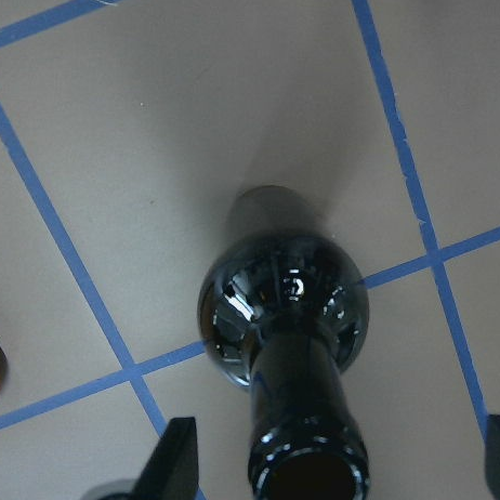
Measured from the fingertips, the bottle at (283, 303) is 4.9cm away.
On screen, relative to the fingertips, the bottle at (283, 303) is higher.
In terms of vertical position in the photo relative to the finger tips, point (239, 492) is further down.
